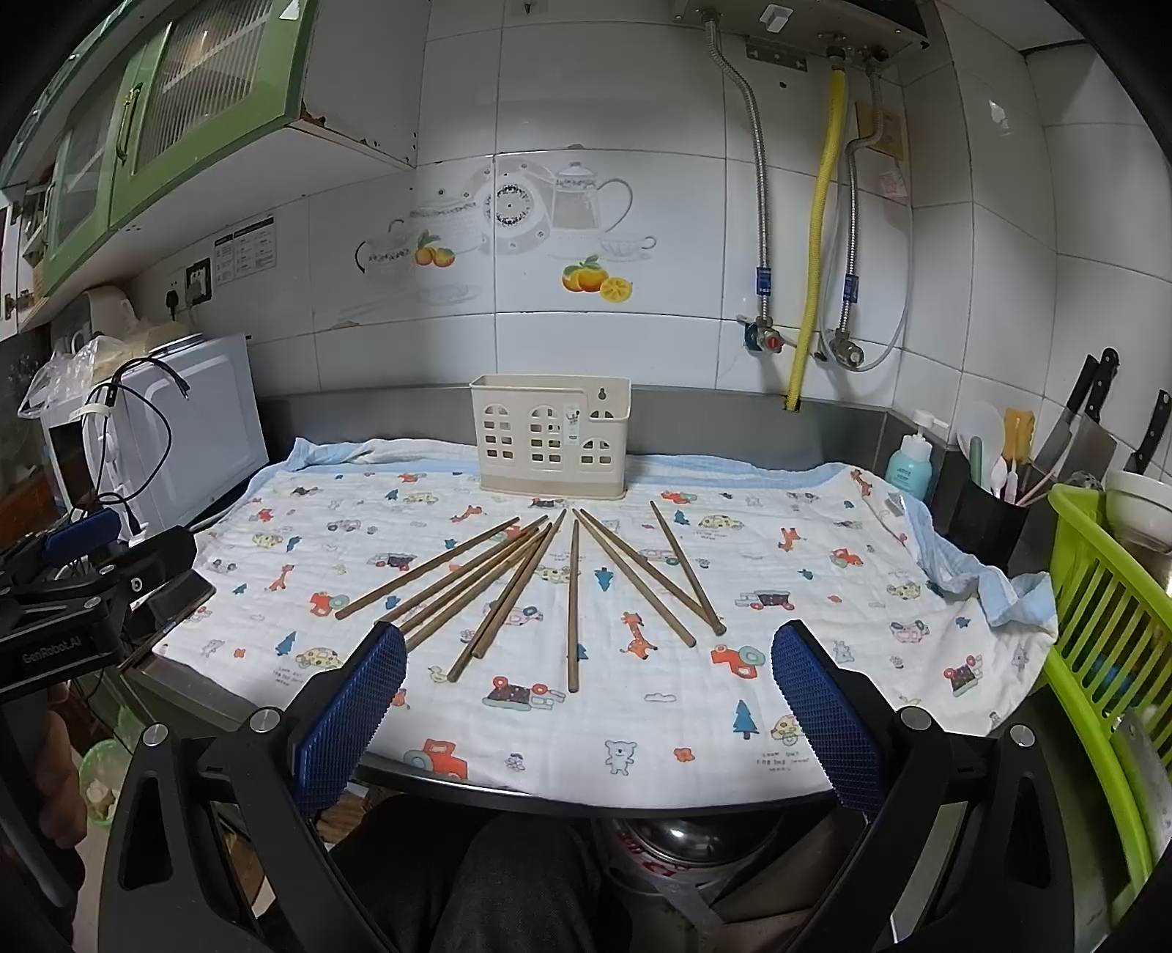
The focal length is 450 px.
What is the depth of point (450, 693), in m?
0.302
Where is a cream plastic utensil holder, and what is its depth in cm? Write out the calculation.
Location: (551, 435)
Edges: (477, 432), (625, 439)
Apparent size = √((625 − 477)² + (439 − 432)²) = 148 px
True size ≈ 18.7 cm
Depth = focal length × true size / apparent size = 450 × 18.7 / 148 = 56.9 cm
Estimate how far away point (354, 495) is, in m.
0.578
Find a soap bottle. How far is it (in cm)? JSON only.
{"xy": [909, 468], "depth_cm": 49.4}
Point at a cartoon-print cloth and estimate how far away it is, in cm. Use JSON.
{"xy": [665, 723], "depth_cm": 28.2}
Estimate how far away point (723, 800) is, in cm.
22.5
